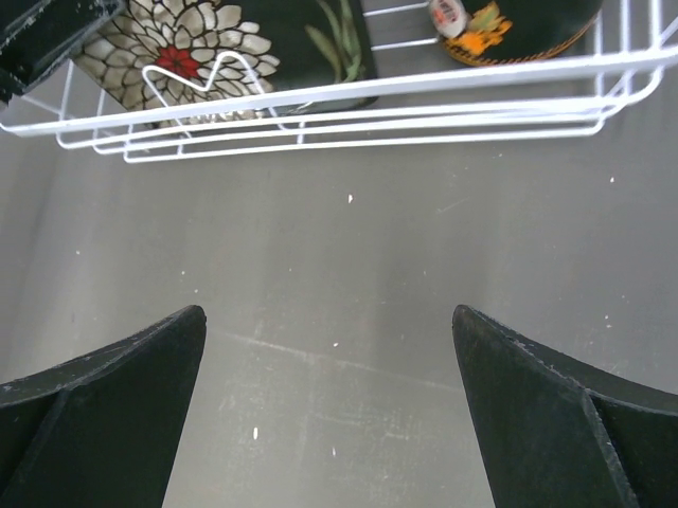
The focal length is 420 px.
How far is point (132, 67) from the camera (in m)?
0.300
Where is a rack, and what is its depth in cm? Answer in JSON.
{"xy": [566, 95], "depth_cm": 26.7}
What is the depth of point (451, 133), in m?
0.289
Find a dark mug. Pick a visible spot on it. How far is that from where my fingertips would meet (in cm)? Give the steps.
Where the fingertips would meet: pixel (328, 314), depth ≈ 14.9 cm
Dark mug: pixel (483, 32), depth ≈ 24.5 cm
Ahead = object depth − fingertip depth = 24.5 − 14.9 = 9.6 cm
Right of the fingertips ≈ 9.0 cm
Down from the fingertips ≈ -15.5 cm
Straight-line distance = √(ahead² + right² + down²) = √(9.6² + 9.0² + (-15.5)²) = 20.3 cm
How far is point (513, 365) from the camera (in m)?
0.100
